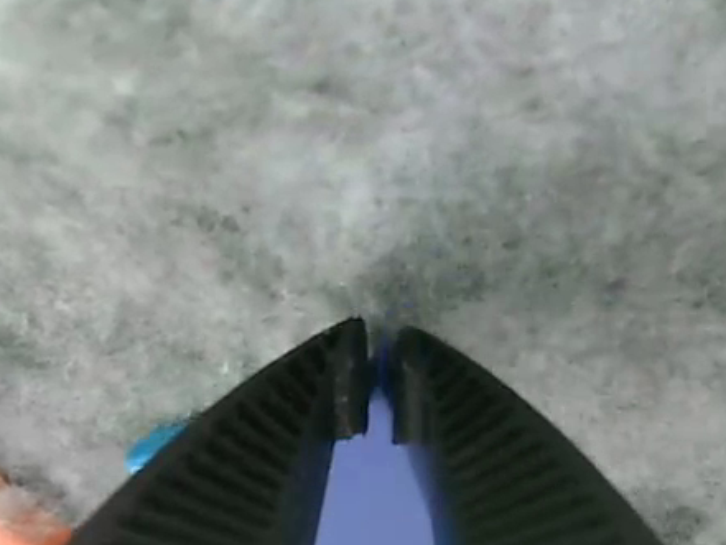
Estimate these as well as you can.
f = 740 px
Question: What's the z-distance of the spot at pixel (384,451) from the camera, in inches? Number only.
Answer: 5.0

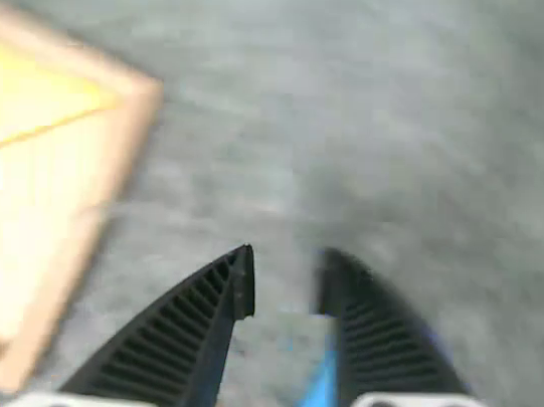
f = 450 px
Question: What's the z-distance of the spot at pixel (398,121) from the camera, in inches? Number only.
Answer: 6.4

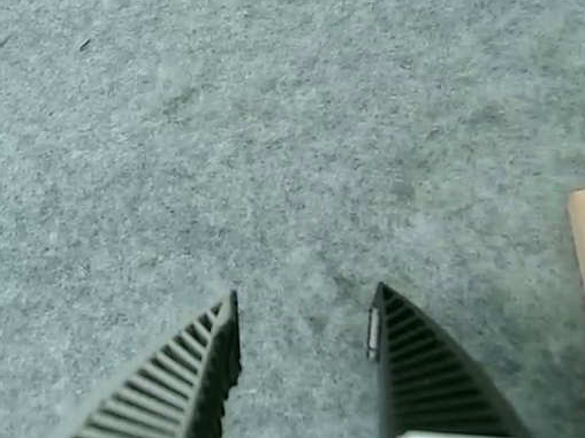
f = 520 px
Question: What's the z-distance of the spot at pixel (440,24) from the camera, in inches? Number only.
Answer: 8.5

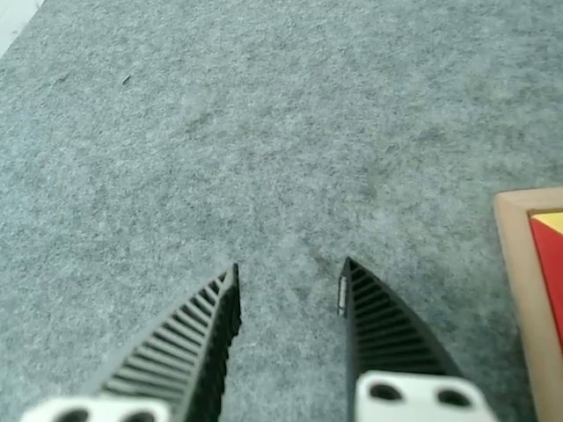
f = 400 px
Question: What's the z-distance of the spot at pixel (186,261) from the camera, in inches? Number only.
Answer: 7.9

